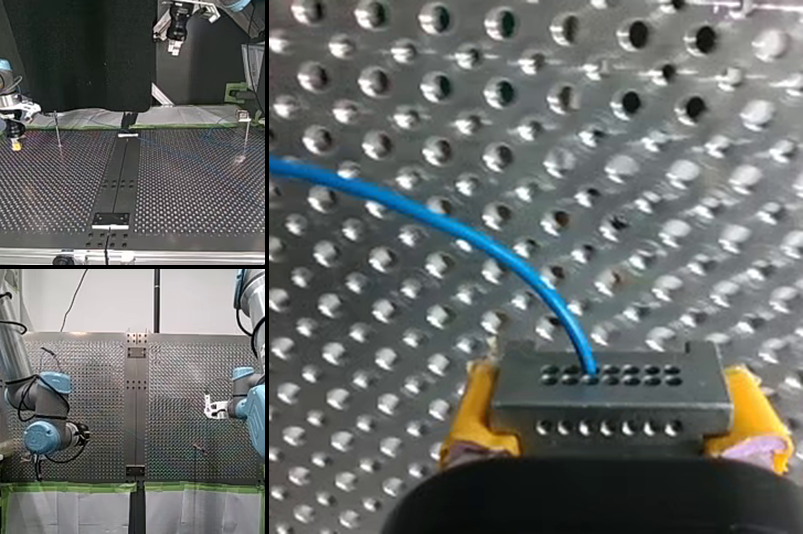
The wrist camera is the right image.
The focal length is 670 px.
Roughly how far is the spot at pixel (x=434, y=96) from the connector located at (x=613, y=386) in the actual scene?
approx. 13.5 centimetres
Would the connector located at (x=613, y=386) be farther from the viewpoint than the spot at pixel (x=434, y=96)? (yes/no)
no
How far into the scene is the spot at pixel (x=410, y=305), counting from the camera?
approx. 24.7 centimetres
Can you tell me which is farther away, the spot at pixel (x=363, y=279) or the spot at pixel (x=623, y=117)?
the spot at pixel (x=363, y=279)
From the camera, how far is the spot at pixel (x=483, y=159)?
approx. 22.2 centimetres
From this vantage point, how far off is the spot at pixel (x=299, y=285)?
approx. 25.2 centimetres
